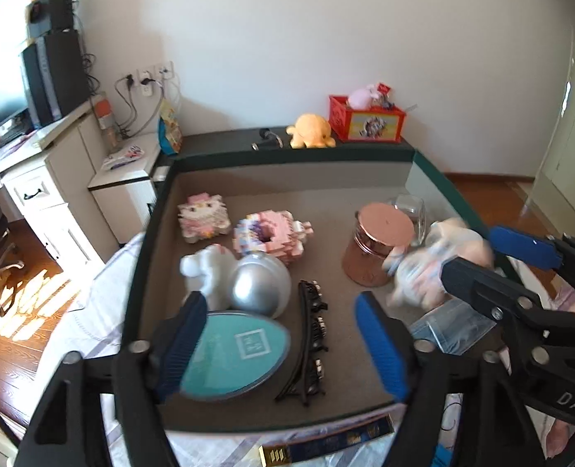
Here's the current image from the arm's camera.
Query: From this vantage point, how far off is the rose-gold lidded jar at x=380, y=241 (millimeters)? No need to be exact.
Result: 165mm
Query: Tell me how far into the scene the teal oval tin at x=236, y=353 sits, measured from the camera. (Unit: millimeters) No need to be exact.
Result: 130mm
Query: Which one is more distant from the lens: the dark green box at x=141, y=270 or pixel x=180, y=143?
Result: Pixel x=180, y=143
Query: The dark green box at x=141, y=270 to the rose-gold lidded jar at x=380, y=241, how far (millimeters)? No need to be exact.
Result: 162mm
Query: Which one is closer to the lens, pixel x=219, y=371 or the long black hair clip at x=310, y=345, in this image?
Result: Pixel x=219, y=371
Query: Estimate the camera's range to pixel x=295, y=189. (Unit: millimeters) No need to be exact.
Result: 281mm
